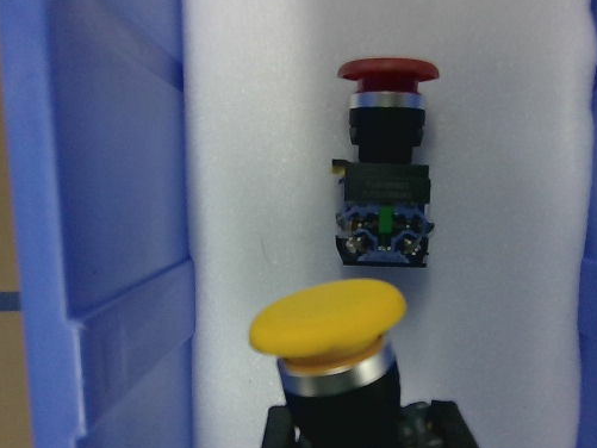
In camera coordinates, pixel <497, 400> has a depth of 24.2 cm.
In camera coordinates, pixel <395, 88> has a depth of 20.4 cm.
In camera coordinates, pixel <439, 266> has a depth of 24.0 cm.
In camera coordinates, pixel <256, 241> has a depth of 24.2 cm.
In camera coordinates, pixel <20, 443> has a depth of 28.3 cm.
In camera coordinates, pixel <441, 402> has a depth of 15.2 cm.
